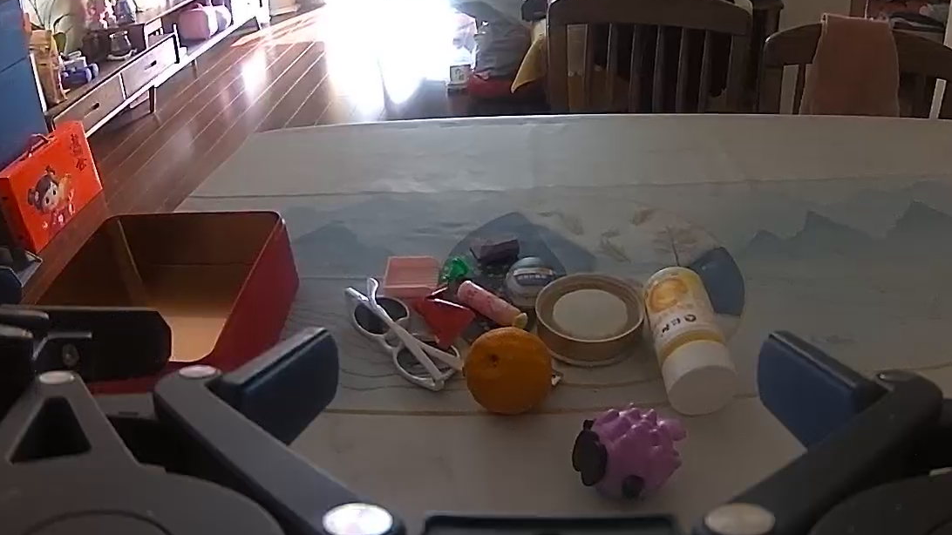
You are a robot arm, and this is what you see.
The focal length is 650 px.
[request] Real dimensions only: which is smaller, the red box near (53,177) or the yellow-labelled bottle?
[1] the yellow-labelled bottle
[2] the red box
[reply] 1
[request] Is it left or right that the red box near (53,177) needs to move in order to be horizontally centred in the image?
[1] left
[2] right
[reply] 2
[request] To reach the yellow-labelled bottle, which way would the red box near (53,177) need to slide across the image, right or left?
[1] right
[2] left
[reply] 1
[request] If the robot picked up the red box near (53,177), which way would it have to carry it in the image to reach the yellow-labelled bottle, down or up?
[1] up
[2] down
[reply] 2
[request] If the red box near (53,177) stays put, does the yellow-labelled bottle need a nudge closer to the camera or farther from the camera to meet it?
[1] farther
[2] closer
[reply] 1
